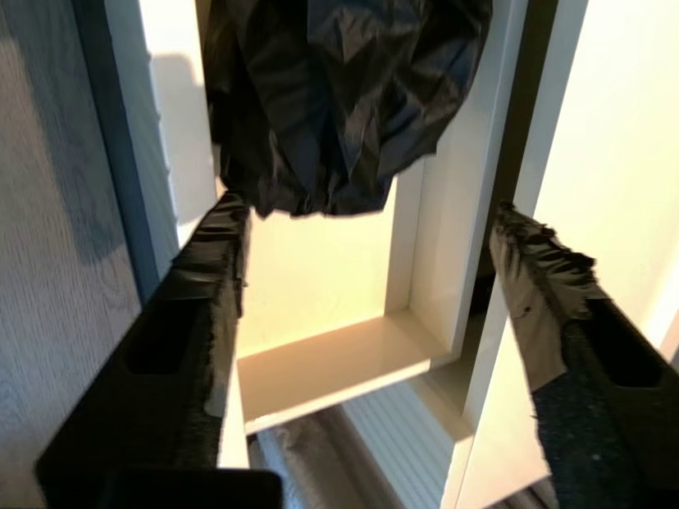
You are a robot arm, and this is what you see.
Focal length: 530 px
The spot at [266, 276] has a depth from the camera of 40.2 cm.
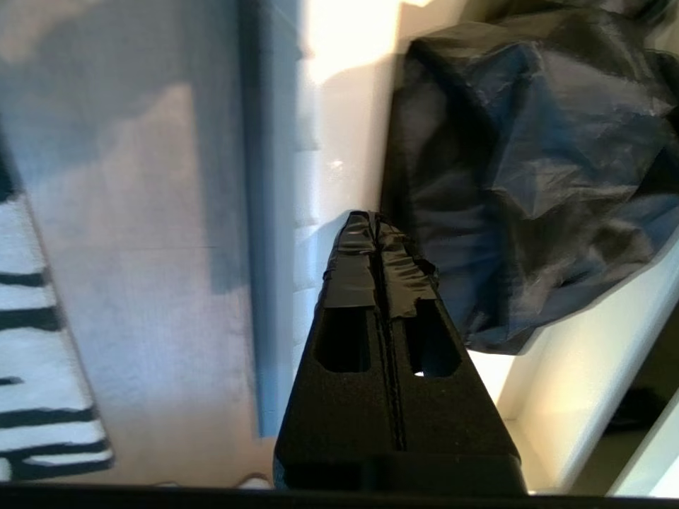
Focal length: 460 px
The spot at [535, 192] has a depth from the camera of 17.4 cm.
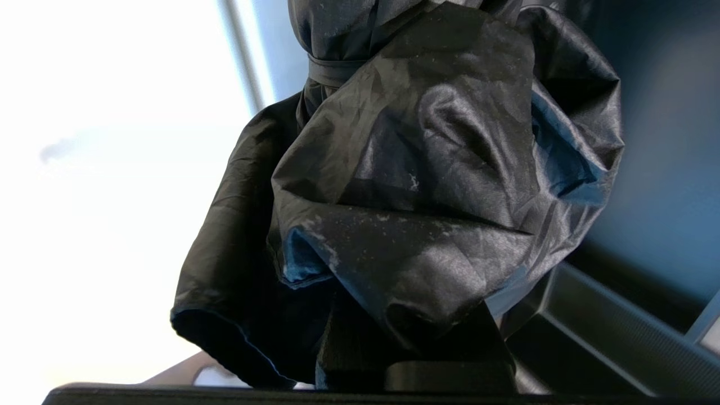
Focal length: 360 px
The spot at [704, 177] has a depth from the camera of 37.1 cm.
